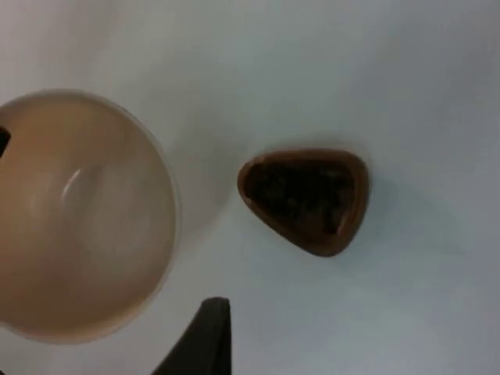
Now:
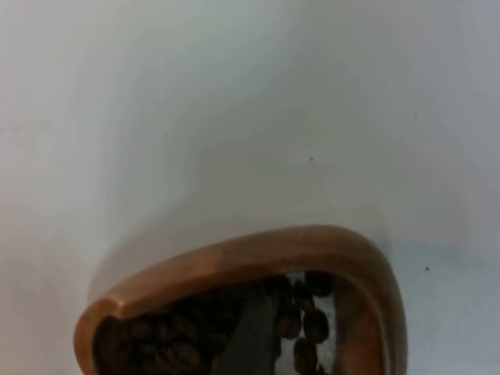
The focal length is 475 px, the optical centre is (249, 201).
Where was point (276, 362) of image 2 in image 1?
[315, 214]
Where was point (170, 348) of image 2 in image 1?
[274, 191]
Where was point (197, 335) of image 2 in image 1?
[286, 189]
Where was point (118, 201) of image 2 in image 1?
[272, 131]
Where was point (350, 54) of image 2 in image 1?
[379, 95]
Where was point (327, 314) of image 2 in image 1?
[342, 198]
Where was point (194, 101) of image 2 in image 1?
[314, 100]
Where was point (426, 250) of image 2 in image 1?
[390, 180]
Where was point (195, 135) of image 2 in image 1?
[311, 112]
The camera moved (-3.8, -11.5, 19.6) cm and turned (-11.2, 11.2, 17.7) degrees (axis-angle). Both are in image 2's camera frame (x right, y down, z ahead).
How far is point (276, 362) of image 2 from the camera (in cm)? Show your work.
In image 1: (315, 214)
Lens distortion: small
Without the rotation = (315, 214) rotated by (11.2, -11.2, -17.7) degrees = (210, 115)
Parallax in y = 115 - 362 = -247 px
Pixels from centre = 115 - 201 = -86 px
Depth = (focal length * move down - pixels from centre * move ahead) / parallax = (475 * (-11.5) - (-86) * 19.6) / (-247) = (-5462.5 - (-1685.6)) / (-247) = -3776.9 / (-247) = 15.3 cm
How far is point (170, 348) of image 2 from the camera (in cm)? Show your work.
In image 1: (274, 191)
Lens distortion: small
Without the rotation = (274, 191) rotated by (11.2, -11.2, -17.7) degrees = (162, 104)
Parallax in y = 104 - 348 = -244 px
Pixels from centre = 104 - 201 = -97 px
Depth = (focal length * move down - pixels from centre * move ahead) / parallax = (475 * (-11.5) - (-97) * 19.6) / (-244) = (-5462.5 - (-1901.2)) / (-244) = -3561.3 / (-244) = 14.6 cm
